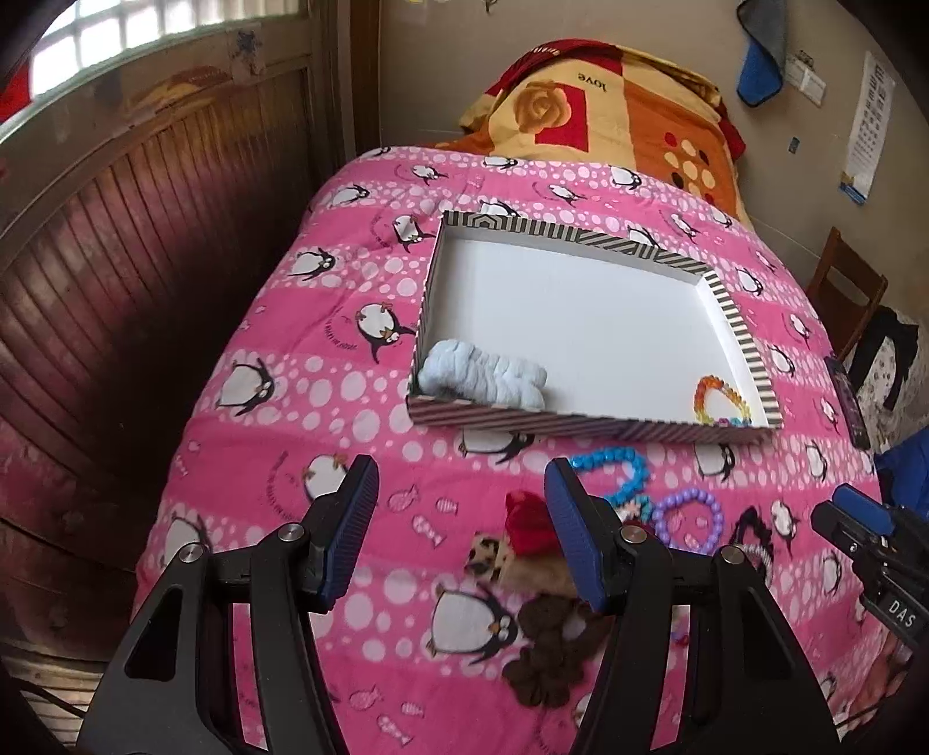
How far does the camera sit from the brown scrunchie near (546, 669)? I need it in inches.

roughly 5.6 in

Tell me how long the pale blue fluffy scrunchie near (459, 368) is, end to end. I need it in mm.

roughly 82 mm

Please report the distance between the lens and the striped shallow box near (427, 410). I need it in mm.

roughly 226 mm

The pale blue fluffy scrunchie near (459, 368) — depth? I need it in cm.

roughly 21.7 cm

